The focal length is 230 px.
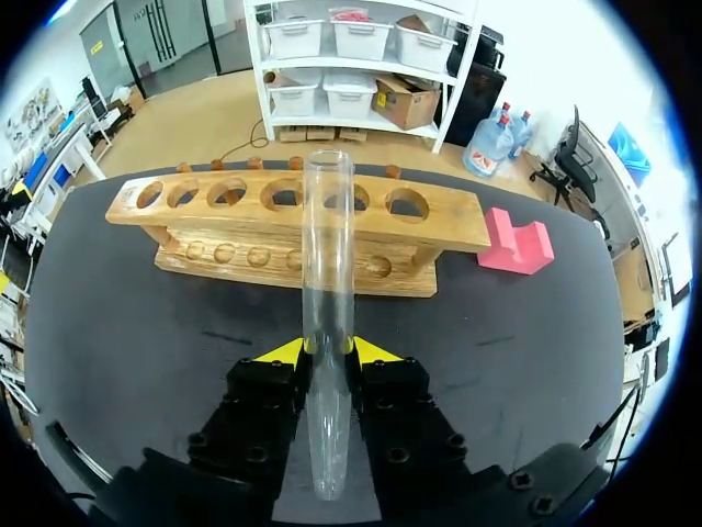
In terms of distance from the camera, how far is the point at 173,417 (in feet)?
0.38

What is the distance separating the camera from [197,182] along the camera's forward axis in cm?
10.9

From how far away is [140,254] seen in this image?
7.08 inches

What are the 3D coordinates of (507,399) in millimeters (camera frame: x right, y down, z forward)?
(149, 125, 131)

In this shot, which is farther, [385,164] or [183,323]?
[385,164]

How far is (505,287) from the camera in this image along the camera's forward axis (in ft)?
0.58

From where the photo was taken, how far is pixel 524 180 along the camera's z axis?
4.422ft

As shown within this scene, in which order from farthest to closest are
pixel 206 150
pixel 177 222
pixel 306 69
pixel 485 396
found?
pixel 206 150 → pixel 306 69 → pixel 485 396 → pixel 177 222

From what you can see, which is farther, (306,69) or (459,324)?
(306,69)

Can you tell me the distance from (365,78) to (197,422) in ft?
5.17

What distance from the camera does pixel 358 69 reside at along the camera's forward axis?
1151 millimetres

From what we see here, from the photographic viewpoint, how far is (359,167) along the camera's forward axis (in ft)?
0.77

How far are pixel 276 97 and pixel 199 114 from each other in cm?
120.4

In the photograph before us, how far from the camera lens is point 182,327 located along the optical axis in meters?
0.15

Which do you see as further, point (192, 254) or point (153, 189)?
point (192, 254)

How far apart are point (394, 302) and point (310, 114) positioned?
55.90 inches

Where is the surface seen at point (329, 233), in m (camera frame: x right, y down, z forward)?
(-0.003, -0.009, 0.094)

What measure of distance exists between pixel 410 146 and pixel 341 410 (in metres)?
1.61

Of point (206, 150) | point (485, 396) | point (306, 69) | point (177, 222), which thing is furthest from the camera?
point (206, 150)

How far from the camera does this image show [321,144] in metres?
1.38

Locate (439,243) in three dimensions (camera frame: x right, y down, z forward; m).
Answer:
(0.048, -0.006, 0.100)

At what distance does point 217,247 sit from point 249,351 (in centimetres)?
8.5
